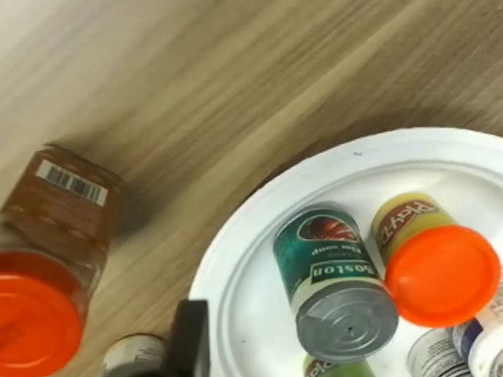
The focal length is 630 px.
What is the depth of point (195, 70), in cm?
27.7
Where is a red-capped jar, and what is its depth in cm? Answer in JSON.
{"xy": [40, 258], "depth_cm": 21.0}
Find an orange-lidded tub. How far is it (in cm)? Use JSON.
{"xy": [433, 258], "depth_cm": 27.0}
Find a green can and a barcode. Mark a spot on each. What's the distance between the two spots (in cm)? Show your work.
Green can: pixel (337, 284), depth ~ 26.2 cm
Barcode: pixel (72, 183), depth ~ 26.5 cm
Offset in the image plane ~ 12.0 cm
Depth offset = 26.5 - 26.2 = 0.3 cm
Distance = sqrt(offset in the image plane**2 + depth offset**2) = sqrt(12.0**2 + 0.3**2) = 12.0 cm
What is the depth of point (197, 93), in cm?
28.2
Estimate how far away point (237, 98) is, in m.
0.285
